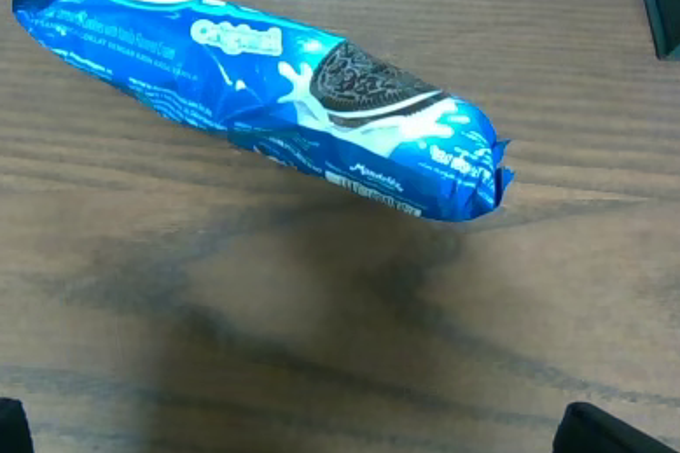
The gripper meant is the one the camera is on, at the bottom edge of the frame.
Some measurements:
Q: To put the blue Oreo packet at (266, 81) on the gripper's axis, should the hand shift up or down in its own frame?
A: up
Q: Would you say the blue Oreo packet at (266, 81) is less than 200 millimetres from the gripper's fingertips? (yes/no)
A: yes
